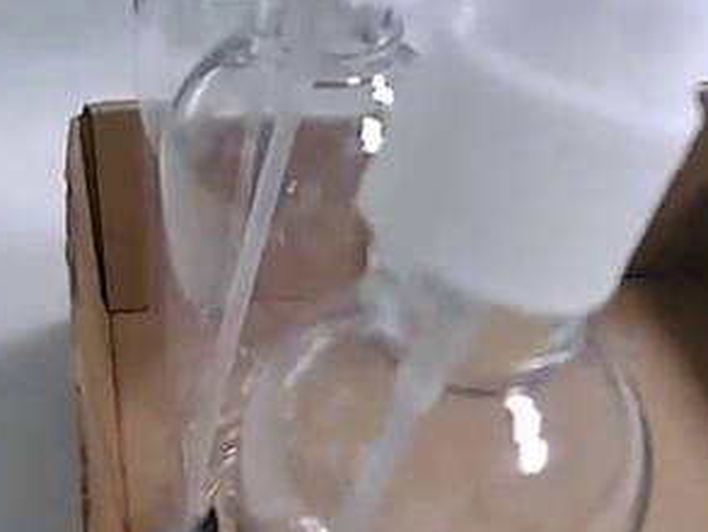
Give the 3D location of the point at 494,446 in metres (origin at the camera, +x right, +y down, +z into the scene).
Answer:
(0.014, 0.018, 0.106)

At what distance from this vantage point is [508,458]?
0.352 ft

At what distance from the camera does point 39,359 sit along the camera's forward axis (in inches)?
11.23

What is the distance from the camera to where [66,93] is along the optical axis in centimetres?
39.4

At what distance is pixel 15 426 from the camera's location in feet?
0.870

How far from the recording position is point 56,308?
301 millimetres

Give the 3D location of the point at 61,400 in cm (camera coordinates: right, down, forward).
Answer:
(-7.5, 3.4, 27.5)

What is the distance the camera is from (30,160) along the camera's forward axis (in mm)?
360

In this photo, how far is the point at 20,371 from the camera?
0.281m

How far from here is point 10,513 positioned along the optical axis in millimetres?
245

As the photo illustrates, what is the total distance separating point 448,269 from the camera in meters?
0.098
